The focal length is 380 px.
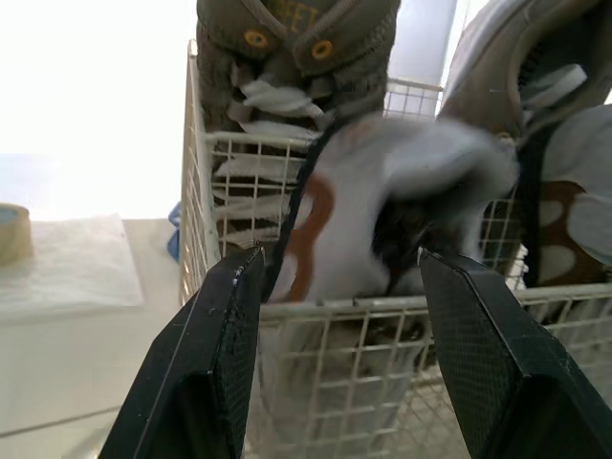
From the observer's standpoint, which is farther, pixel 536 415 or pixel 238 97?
pixel 238 97

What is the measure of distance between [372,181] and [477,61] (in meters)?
0.138

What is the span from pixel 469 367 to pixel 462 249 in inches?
2.58

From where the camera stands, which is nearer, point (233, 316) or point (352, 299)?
point (233, 316)

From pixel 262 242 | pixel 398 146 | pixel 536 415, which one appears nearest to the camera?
pixel 536 415

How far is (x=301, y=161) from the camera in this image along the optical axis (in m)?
0.173

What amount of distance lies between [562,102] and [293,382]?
0.200 meters

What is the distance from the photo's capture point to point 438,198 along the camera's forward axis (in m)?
0.122

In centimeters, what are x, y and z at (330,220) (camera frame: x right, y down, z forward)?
(0.7, -0.3, 12.6)

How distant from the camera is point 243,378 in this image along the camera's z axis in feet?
0.246

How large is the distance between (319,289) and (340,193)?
3.3 cm

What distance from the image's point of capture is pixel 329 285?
0.126m

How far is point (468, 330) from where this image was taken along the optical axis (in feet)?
0.236

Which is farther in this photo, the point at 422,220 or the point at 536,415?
the point at 422,220

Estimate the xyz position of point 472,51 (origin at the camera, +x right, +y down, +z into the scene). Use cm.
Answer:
(9.3, -10.0, 21.0)

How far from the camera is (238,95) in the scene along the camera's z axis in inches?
6.50

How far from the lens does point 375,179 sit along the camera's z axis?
0.118 m

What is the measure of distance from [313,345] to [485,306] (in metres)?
0.079

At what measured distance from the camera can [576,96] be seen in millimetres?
202

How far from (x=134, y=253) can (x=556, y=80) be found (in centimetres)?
45.2

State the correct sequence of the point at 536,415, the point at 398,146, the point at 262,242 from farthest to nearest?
the point at 262,242, the point at 398,146, the point at 536,415

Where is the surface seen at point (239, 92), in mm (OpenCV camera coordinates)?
(-30, -60, 164)

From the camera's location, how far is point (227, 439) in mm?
65
